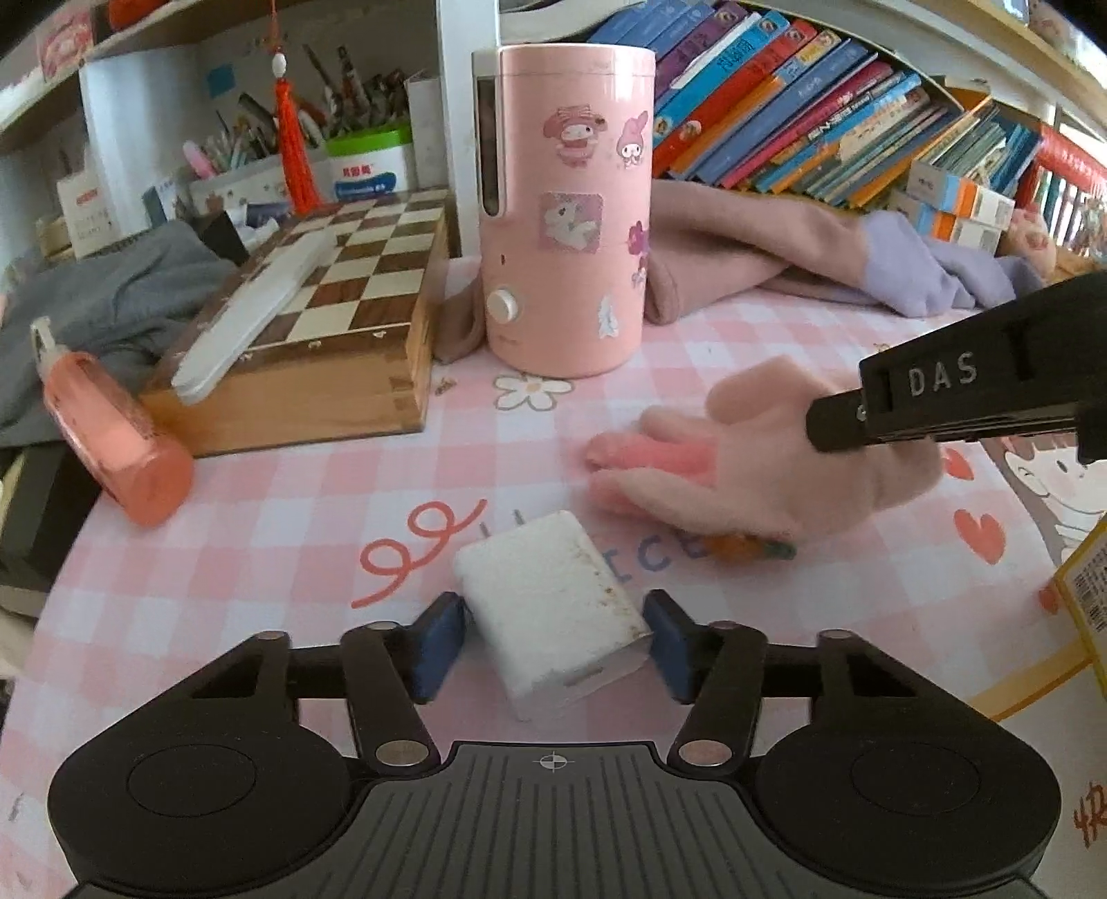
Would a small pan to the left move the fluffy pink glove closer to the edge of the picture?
Yes
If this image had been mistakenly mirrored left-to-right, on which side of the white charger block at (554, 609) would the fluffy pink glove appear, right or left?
Left
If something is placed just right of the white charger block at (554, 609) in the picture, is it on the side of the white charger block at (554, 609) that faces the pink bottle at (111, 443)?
No
